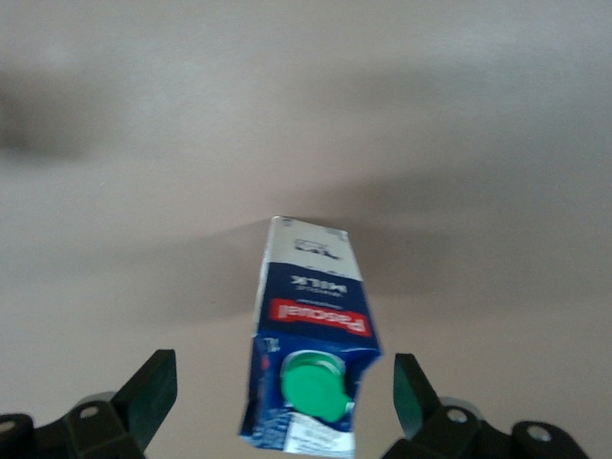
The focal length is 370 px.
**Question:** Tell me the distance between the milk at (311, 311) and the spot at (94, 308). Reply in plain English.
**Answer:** Around 0.297 m.

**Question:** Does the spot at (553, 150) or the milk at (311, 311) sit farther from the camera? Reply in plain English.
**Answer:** The spot at (553, 150) is the farther one.

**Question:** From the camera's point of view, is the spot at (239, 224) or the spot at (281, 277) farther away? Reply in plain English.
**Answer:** I'd go with the spot at (239, 224).

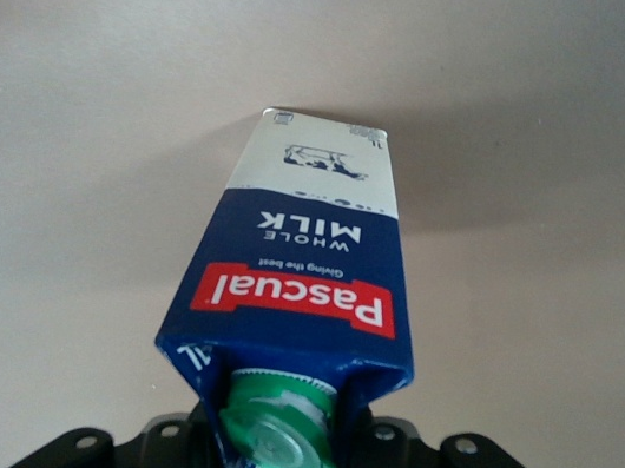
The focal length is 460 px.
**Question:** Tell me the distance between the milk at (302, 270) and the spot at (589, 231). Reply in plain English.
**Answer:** Around 0.257 m.

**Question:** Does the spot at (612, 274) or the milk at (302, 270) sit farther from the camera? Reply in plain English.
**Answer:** The spot at (612, 274) is the farther one.

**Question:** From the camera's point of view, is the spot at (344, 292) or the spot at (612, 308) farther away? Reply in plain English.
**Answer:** I'd go with the spot at (612, 308).

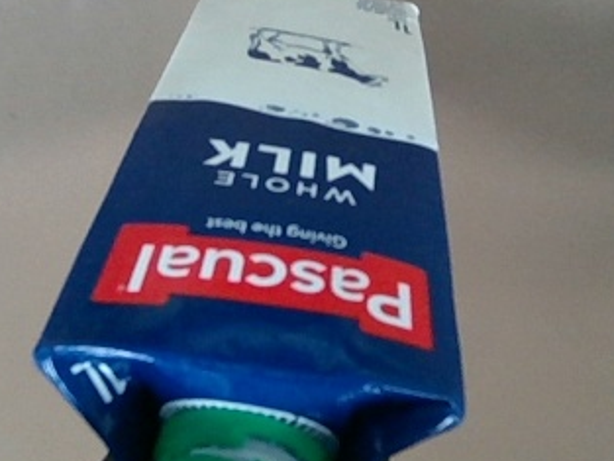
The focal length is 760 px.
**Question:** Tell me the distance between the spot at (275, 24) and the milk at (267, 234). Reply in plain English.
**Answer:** Around 0.082 m.

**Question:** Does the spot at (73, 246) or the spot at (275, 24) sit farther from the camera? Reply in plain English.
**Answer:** The spot at (73, 246) is the farther one.

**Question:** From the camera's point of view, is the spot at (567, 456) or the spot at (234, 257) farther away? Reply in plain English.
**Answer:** I'd go with the spot at (567, 456).

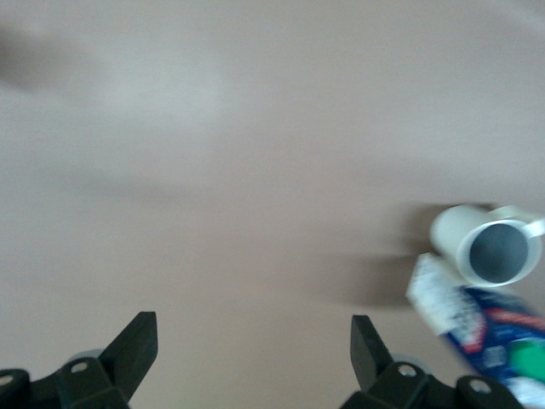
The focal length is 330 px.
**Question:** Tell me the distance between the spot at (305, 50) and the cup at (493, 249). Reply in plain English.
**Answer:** Around 0.368 m.

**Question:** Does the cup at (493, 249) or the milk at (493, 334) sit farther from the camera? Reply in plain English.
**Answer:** The cup is the farther one.

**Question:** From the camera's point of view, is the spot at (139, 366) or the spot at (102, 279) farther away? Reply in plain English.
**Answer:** I'd go with the spot at (102, 279).

